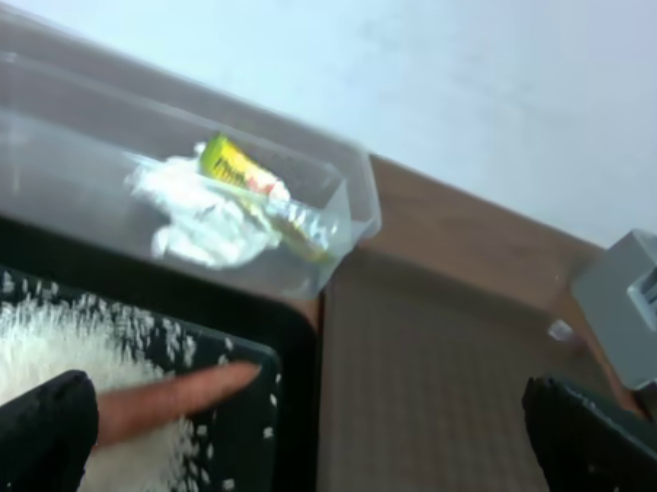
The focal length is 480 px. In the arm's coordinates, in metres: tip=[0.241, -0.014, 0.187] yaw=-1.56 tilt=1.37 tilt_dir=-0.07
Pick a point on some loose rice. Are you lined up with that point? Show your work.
Loose rice: at (0, 361)
Going straight down, the gripper lands: below the image
Gap right in the image: about -0.106 m
Gap up in the image: about 0.104 m
Image right, in the arm's axes = (cos(yaw), sin(yaw)) = (cos(-1.56), sin(-1.56)) = (0.011, -1.000)
Image up, in the arm's axes = (-sin(yaw), cos(yaw)) = (1.000, 0.011)
Move = gap right * image right + gap up * image up = -0.106 * (0.011, -1.000) + 0.104 * (1.000, 0.011) = (0.103, 0.107) m
Target = tip + move = (0.241, -0.014) + (0.103, 0.107) = (0.344, 0.093) m
Distance to move = sqrt(0.103^2 + 0.107^2) = 0.149 m
Lined up (within 0.02 m)? 0.149 >= 0.02, so no
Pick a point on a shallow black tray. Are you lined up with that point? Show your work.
Shallow black tray: at (296, 369)
Going straight down, the gripper lands: below the image
Gap right in the image: about 0.065 m
Gap up in the image: about 0.139 m
Image right, in the arm's axes = (cos(yaw), sin(yaw)) = (cos(-1.56), sin(-1.56)) = (0.011, -1.000)
Image up, in the arm's axes = (-sin(yaw), cos(yaw)) = (1.000, 0.011)
Move = gap right * image right + gap up * image up = 0.065 * (0.011, -1.000) + 0.139 * (1.000, 0.011) = (0.140, -0.063) m
Target = tip + move = (0.241, -0.014) + (0.140, -0.063) = (0.381, -0.077) m
Distance to move = sqrt(0.140^2 + (-0.063)^2) = 0.154 m
Lined up (within 0.02 m)? 0.154 >= 0.02, so no
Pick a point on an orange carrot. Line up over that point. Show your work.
Orange carrot: at (184, 395)
Going straight down, the gripper lands: below the image
Gap right in the image: about -0.005 m
Gap up in the image: about 0.099 m
Image right, in the arm's axes = (cos(yaw), sin(yaw)) = (cos(-1.56), sin(-1.56)) = (0.011, -1.000)
Image up, in the arm's axes = (-sin(yaw), cos(yaw)) = (1.000, 0.011)
Move = gap right * image right + gap up * image up = -0.005 * (0.011, -1.000) + 0.099 * (1.000, 0.011) = (0.099, 0.006) m
Target = tip + move = (0.241, -0.014) + (0.099, 0.006) = (0.340, -0.008) m
Distance to move = sqrt(0.099^2 + 0.006^2) = 0.099 m
Lined up before moving (within 0.02 m)? 0.099 >= 0.02, so no
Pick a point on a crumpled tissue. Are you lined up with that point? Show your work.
Crumpled tissue: at (197, 223)
Going straight down, the gripper lands: below the image
Gap right in the image: about -0.028 m
Gap up in the image: about 0.211 m
Image right, in the arm's axes = (cos(yaw), sin(yaw)) = (cos(-1.56), sin(-1.56)) = (0.011, -1.000)
Image up, in the arm's axes = (-sin(yaw), cos(yaw)) = (1.000, 0.011)
Move = gap right * image right + gap up * image up = -0.028 * (0.011, -1.000) + 0.211 * (1.000, 0.011) = (0.211, 0.030) m
Target = tip + move = (0.241, -0.014) + (0.211, 0.030) = (0.452, 0.016) m
Distance to move = sqrt(0.211^2 + 0.030^2) = 0.213 m
Lined up (within 0.02 m)? 0.213 >= 0.02, so no
